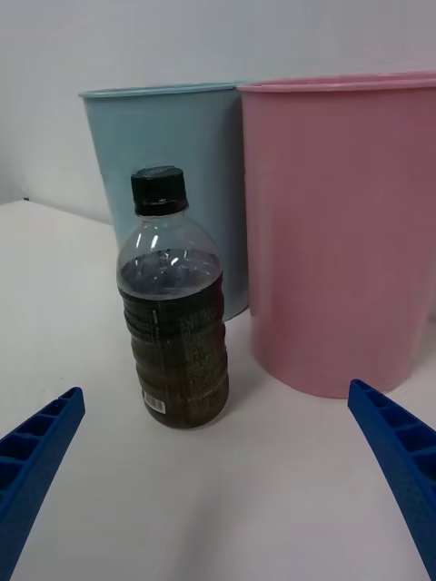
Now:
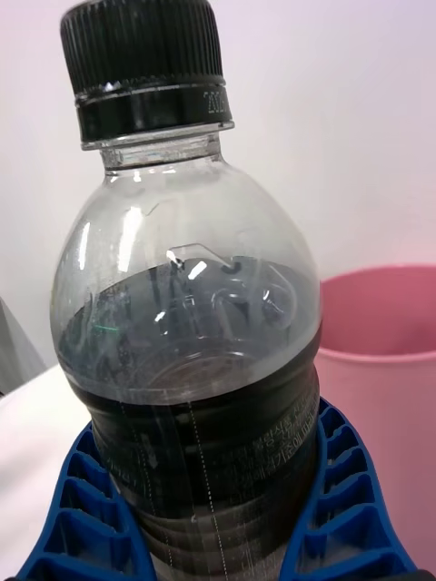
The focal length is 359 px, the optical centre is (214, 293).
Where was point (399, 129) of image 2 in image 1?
out of view
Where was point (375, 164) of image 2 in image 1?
out of view
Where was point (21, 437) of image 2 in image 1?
out of view
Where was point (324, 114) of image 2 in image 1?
out of view
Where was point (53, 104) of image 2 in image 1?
out of view
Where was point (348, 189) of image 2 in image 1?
out of view
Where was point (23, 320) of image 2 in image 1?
out of view
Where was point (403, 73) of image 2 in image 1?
out of view
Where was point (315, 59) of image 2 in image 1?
out of view
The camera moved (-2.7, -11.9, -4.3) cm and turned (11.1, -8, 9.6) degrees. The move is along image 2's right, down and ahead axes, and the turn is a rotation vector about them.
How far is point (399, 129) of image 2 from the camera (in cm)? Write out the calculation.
Same point in image 1: out of view, so can't triangulate
Estimated depth ≈ 31.2 cm
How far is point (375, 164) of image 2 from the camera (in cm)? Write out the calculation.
Same point in image 1: out of view, so can't triangulate
Estimated depth ≈ 33.6 cm
